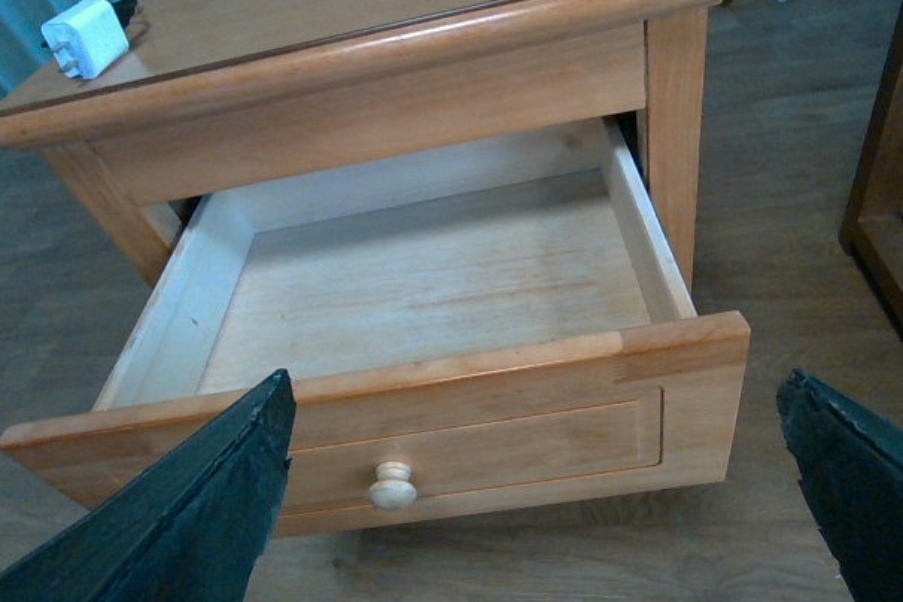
Query: For the round knob to have a larger x coordinate than the charger, which way must the x-axis increase across the image: left or right?
Result: right
Query: If the round knob were in the middle of the frame, which direction, left or right, would the camera turn to put the charger there instead?
Result: left
Query: If the robot collected items in top-down order as shown in the photo, which of the charger or the round knob would be collected later?
Result: the round knob
Query: With y pointing up, when moving the mouse from the round knob to the charger, is the vertical offset negative or positive?
Result: positive
